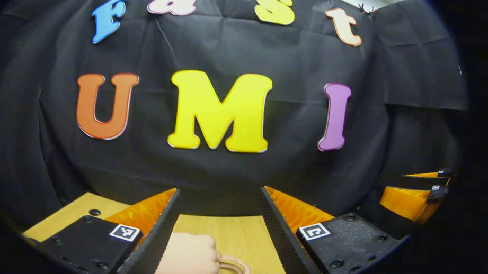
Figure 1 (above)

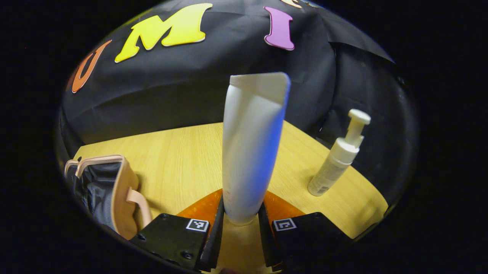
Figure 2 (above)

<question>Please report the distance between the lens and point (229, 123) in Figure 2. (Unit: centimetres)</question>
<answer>About 6.9 centimeters</answer>
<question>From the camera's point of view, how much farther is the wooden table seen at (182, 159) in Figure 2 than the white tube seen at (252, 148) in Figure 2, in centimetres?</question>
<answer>About 18.3 centimeters</answer>
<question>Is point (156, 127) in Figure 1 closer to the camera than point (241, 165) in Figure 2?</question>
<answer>Nope</answer>
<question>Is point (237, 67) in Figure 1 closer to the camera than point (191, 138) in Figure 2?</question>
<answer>Nope</answer>
